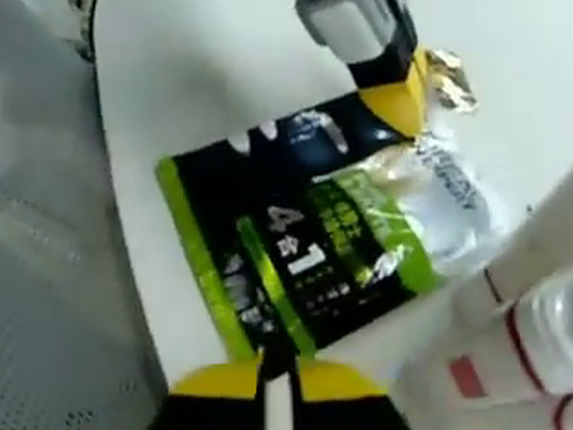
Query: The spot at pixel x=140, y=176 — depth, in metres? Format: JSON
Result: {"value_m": 0.186}
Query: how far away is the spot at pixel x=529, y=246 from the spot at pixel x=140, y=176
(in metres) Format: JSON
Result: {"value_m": 0.176}
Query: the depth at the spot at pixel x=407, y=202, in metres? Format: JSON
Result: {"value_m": 0.181}
